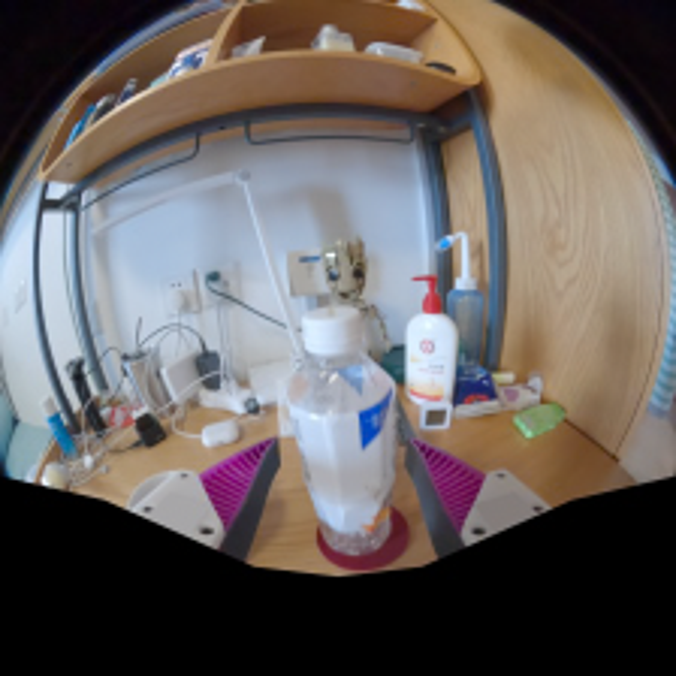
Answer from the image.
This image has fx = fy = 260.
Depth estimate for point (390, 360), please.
It's about 47.5 cm away.
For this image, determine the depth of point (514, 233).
Somewhere near 34.0 cm.
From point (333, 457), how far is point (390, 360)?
~37.1 cm
